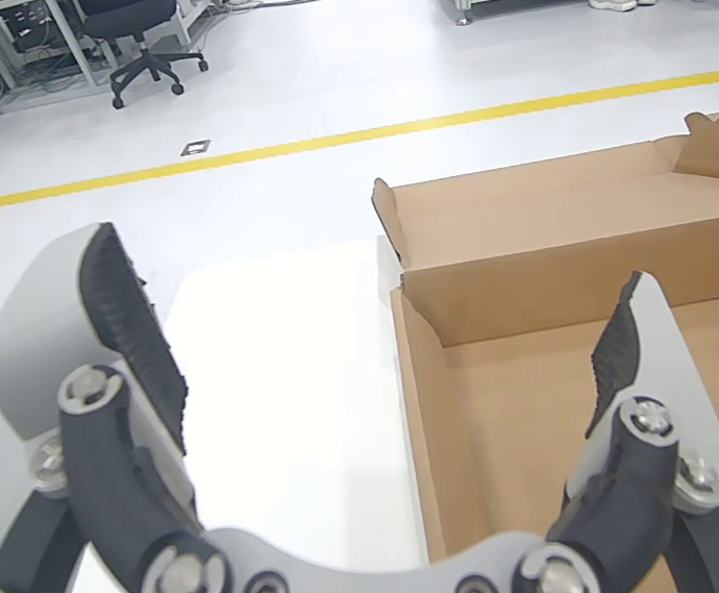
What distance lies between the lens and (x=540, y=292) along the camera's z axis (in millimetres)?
356

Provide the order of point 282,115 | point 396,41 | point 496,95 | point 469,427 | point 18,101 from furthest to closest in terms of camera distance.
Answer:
point 18,101 > point 396,41 > point 282,115 > point 496,95 > point 469,427

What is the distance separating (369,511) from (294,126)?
2179 mm

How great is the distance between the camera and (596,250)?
1.120 feet

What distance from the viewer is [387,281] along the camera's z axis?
1.465ft

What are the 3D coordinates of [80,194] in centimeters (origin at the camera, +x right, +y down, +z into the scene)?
(-125.6, -45.7, 220.0)

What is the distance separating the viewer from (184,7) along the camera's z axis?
324.4 centimetres

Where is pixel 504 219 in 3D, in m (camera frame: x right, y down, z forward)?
(0.123, -0.065, 0.414)

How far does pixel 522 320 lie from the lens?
0.367 metres

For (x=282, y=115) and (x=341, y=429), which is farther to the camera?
(x=282, y=115)

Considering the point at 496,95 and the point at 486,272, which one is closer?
the point at 486,272

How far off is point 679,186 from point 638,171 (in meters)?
0.112

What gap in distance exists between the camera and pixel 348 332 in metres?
0.413

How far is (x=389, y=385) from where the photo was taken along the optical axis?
0.375 meters

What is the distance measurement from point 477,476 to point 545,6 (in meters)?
3.206

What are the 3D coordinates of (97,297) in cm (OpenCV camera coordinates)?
(-5.1, 0.0, 9.7)

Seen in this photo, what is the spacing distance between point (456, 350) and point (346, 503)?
131 mm

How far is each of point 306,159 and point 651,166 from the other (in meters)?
1.643

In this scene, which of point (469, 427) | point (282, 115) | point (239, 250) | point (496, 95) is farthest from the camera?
point (282, 115)

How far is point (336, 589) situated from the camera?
0.061 meters

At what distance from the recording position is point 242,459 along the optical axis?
351mm

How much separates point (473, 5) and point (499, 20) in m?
0.345

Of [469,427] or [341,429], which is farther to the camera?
[341,429]
